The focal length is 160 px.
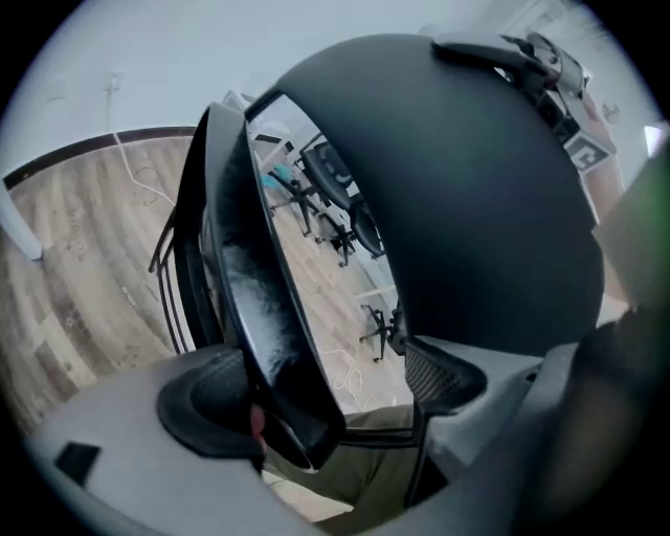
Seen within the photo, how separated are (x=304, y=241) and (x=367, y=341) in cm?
129.7

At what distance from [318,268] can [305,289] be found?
0.973ft

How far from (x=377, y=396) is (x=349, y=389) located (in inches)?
22.61

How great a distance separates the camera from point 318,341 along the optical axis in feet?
3.66

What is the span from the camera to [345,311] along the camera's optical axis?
1544 millimetres

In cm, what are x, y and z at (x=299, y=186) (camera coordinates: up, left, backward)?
(81.1, 35.7, -149.2)

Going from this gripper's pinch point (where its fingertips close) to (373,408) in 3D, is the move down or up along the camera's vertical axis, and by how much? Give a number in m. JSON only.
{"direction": "down", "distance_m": 1.449}

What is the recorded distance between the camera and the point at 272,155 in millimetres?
1090

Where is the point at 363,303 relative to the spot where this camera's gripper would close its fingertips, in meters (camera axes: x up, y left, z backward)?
(-0.414, -0.355, -1.816)

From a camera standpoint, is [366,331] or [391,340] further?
[366,331]

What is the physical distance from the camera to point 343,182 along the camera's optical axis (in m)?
1.45

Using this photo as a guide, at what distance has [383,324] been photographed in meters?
1.80

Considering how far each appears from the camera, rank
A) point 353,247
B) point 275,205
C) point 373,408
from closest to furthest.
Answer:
point 275,205 < point 373,408 < point 353,247

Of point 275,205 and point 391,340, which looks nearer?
point 275,205

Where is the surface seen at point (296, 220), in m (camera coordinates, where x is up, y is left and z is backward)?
(0.427, 0.356, -1.419)

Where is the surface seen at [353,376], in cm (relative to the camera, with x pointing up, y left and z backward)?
(-101.3, -16.9, -126.3)

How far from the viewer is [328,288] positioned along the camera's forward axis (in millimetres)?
1443

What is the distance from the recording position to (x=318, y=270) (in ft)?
4.67

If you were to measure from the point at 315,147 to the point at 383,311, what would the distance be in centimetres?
233.6

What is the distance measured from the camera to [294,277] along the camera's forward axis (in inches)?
45.44

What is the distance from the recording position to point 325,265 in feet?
5.05

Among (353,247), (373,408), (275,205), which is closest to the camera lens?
(275,205)

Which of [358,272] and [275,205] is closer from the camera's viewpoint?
[275,205]

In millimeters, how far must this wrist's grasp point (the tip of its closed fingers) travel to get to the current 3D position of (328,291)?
1334

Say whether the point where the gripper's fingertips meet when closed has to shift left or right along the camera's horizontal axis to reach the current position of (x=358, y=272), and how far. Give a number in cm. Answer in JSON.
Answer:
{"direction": "right", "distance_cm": 31.3}

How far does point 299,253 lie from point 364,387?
1441 mm

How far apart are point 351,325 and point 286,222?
1159mm
